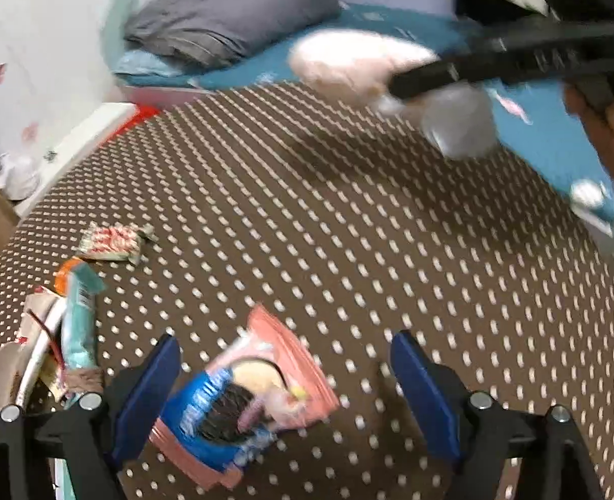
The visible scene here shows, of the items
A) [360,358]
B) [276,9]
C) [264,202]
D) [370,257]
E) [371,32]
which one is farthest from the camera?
[371,32]

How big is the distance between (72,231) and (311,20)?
4.547ft

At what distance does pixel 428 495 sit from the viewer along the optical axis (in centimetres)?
10.2

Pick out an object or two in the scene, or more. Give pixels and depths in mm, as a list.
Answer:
- pink-and-blue wrapper (244, 402): 126 mm
- teal packet (78, 321): 148 mm
- tabletop (332, 230): 187 mm
- red-and-white wrapper (113, 242): 191 mm

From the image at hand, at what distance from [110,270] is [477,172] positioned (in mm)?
276

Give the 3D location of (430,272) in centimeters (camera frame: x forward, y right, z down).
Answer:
(16.5, 7.0, 1.2)

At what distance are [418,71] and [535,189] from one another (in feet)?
0.464

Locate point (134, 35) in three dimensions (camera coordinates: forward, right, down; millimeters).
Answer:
(983, -741, -964)

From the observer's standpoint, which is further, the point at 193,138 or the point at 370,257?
the point at 193,138

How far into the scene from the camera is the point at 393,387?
0.442 feet

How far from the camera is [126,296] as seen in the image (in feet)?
0.580

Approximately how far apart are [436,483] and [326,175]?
19.8 centimetres

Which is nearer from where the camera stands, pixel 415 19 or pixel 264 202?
pixel 264 202

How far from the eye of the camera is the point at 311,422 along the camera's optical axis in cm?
12.9

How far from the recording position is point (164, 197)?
0.223 m

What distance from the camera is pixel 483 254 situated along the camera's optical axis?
0.546ft

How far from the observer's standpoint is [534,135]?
2.048ft

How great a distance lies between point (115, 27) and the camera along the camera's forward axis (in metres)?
0.969
